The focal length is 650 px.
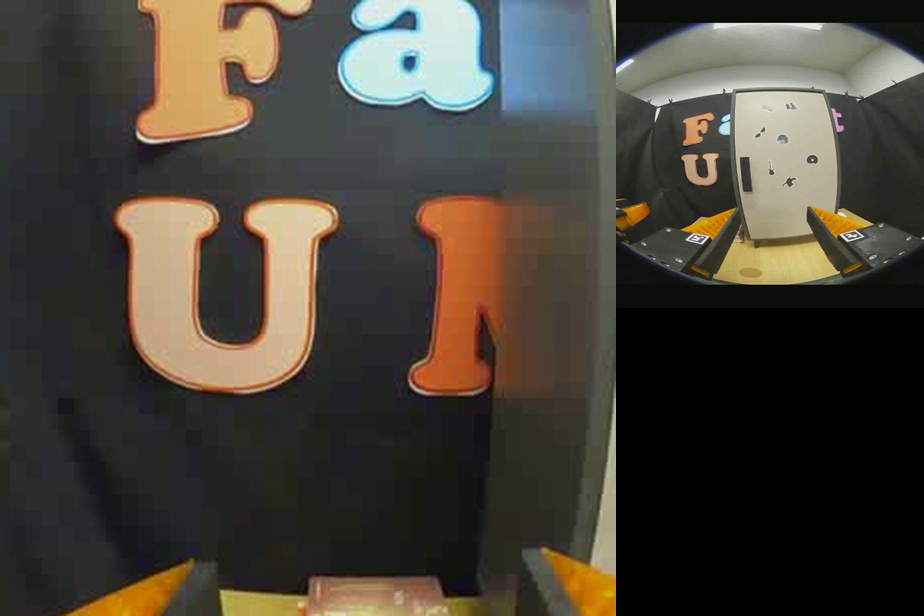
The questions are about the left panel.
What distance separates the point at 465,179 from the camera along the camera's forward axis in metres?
0.88

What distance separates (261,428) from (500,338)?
40.0 centimetres

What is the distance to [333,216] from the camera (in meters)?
0.90

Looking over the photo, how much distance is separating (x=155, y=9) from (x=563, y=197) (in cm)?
77.5

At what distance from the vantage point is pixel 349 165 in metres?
0.90

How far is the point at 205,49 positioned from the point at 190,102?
0.345ft

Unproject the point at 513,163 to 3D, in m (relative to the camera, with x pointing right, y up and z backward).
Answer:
(0.223, 0.179, -0.655)

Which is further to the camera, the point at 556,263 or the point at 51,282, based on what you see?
the point at 51,282

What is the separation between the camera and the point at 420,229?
2.903 ft

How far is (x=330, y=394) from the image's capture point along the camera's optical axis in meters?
0.92

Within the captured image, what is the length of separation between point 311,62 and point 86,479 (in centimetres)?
82.6

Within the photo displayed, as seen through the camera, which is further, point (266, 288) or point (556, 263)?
point (266, 288)

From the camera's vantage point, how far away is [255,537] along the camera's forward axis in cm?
95.1

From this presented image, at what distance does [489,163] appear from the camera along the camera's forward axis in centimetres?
87.9

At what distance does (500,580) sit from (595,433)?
1.045 ft

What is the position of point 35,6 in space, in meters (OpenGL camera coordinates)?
(-0.476, 0.567, -0.904)

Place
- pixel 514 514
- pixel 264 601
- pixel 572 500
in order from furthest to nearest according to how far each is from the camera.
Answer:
1. pixel 264 601
2. pixel 514 514
3. pixel 572 500

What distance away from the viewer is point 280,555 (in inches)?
37.34

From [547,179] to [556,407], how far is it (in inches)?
8.99

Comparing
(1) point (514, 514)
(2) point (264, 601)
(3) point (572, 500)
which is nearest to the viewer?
(3) point (572, 500)

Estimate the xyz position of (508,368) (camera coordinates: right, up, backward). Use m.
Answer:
(0.217, -0.077, -0.667)

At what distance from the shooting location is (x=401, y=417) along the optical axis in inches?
35.54

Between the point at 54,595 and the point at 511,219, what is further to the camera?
the point at 54,595
